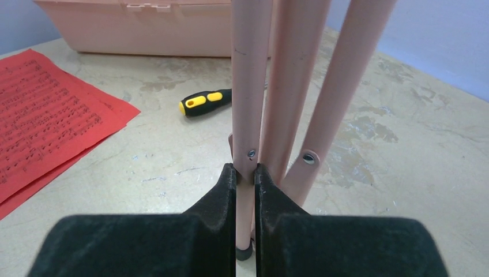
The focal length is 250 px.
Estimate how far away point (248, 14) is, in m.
0.086
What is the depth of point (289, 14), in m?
0.092
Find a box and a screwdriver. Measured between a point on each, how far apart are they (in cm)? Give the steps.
Box: at (138, 27), depth ≈ 41.4 cm
Screwdriver: at (202, 102), depth ≈ 35.2 cm
Offset across the image ≈ 18.1 cm
Depth offset = 41.4 − 35.2 = 6.2 cm
Distance = √(offset across the image² + depth offset²) = √(18.1² + 6.2²) = 19.1 cm
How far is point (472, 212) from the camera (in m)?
0.270
